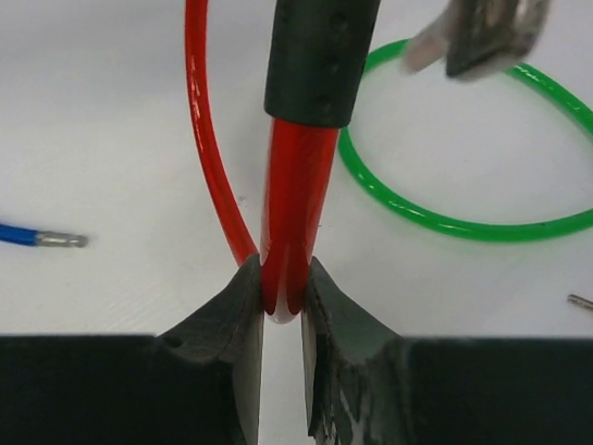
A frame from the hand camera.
I wonder if pixel (337, 58) is further away from the camera than pixel (61, 78). (Y/N)
N
depth of pixel (69, 158)
In m, please. Just the number.
0.328
Quick sanity check: pixel (199, 288) more than 0.1 m out from the camera? (Y/N)
Y
What's the range from the camera to pixel (186, 263)? In m, please. Just the number.
0.296
